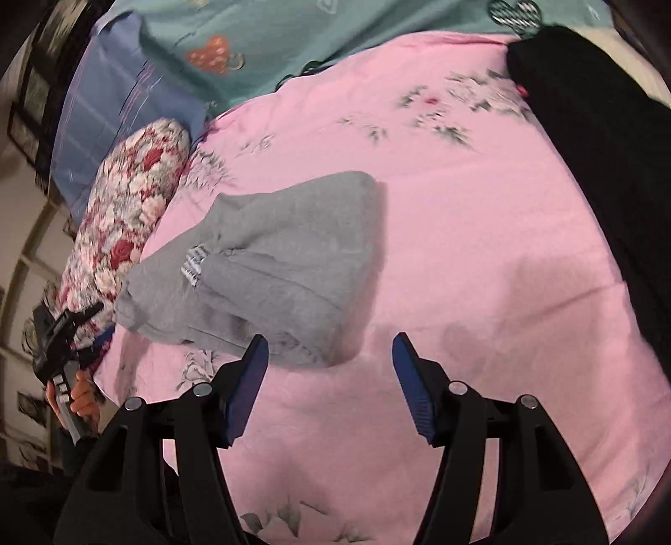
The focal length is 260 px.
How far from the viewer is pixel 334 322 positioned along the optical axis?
0.19 metres

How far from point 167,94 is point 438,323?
2.824ft

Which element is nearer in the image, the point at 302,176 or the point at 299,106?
the point at 302,176

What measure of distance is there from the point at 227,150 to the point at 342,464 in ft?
2.02

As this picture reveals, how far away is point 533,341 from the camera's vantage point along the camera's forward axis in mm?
135

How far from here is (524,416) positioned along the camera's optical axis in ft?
0.18

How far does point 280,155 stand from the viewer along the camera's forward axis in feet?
1.31

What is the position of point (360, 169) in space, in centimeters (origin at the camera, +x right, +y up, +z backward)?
(3.4, 12.8, -29.9)

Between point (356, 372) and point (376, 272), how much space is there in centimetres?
8.8

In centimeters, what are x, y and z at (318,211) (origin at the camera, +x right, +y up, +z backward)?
(-1.4, 6.0, -24.6)

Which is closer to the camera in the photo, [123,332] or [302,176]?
[302,176]

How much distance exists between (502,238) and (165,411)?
245 millimetres

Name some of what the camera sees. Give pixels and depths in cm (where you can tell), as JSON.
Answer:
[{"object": "blue checked pillow", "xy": [113, 109]}, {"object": "pink bed sheet", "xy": [482, 251], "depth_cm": 18.8}, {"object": "pink bedsheet", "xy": [461, 234], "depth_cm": 20.3}]

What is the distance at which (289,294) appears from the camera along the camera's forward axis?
0.676 ft

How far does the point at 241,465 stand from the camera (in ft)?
0.55

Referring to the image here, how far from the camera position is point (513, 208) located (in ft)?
0.62

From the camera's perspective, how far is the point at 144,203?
51.9 centimetres

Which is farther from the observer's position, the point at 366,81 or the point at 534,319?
the point at 366,81
